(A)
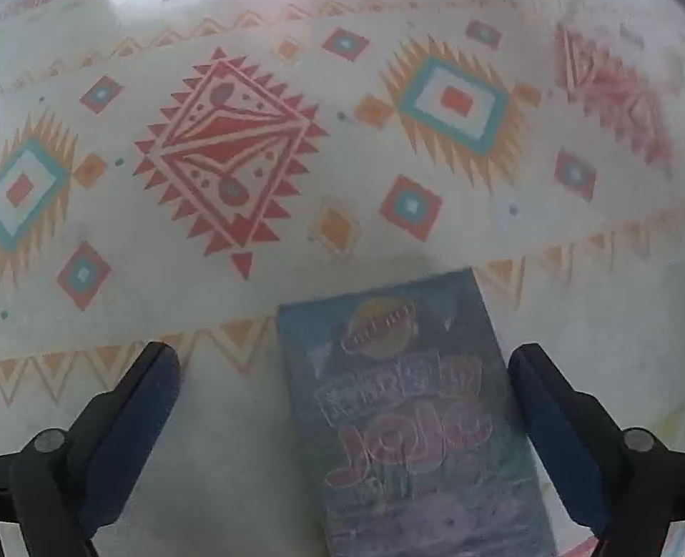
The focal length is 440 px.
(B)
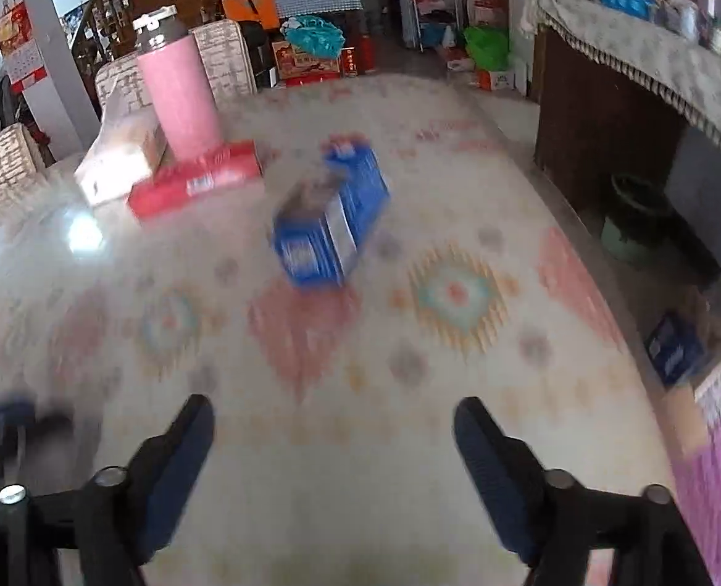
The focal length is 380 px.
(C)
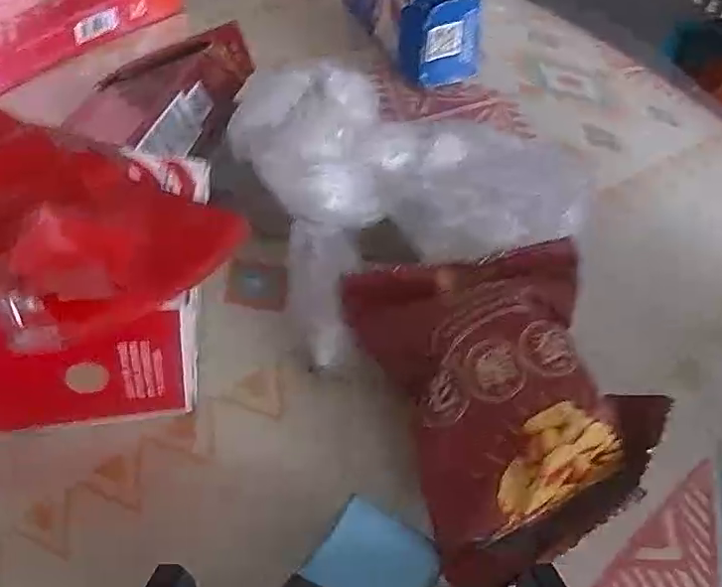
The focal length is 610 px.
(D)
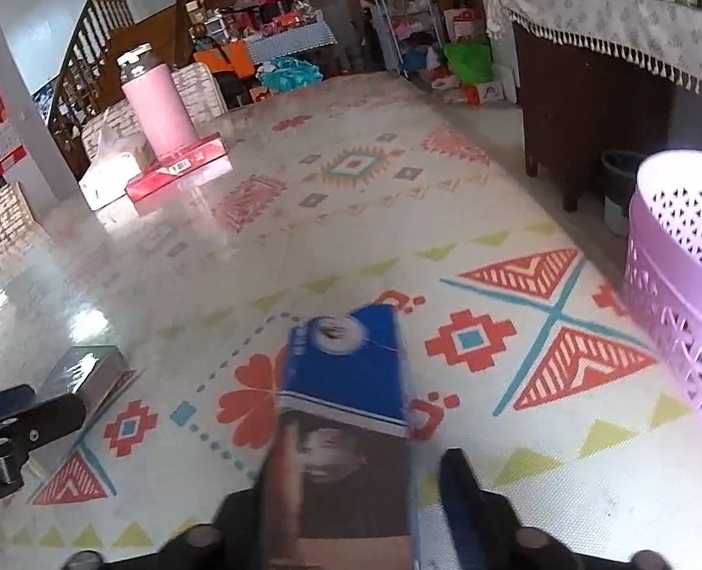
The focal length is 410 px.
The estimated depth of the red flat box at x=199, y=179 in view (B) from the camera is 31.9 cm.
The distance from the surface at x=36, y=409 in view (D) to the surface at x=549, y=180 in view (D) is 190.2 cm.
